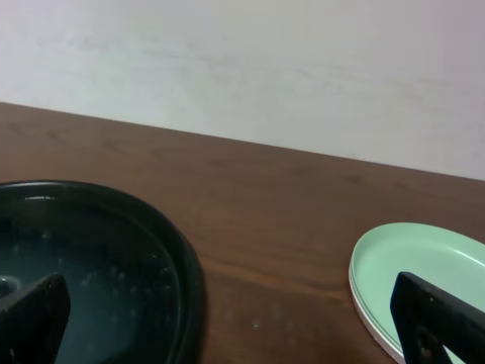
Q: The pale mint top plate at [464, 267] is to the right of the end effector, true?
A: yes
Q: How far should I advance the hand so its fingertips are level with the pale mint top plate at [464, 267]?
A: 202 mm
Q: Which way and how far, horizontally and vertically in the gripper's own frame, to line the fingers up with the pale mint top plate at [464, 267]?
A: 250 mm to the right, then 153 mm down
